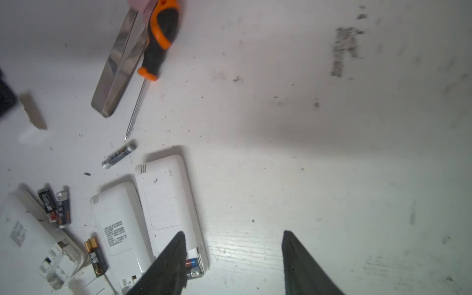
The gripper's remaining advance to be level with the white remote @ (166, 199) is 0.070 meters.
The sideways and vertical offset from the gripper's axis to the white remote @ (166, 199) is 0.071 meters left and 0.038 meters down.
